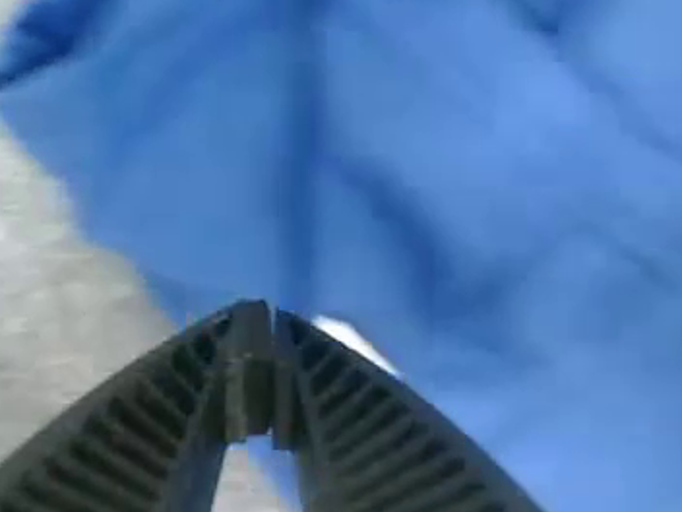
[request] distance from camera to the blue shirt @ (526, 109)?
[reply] 18.4 centimetres.
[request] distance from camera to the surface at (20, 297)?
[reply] 19.7 centimetres.
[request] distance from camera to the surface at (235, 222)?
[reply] 19.2 centimetres.
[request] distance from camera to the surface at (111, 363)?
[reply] 20.5 centimetres.
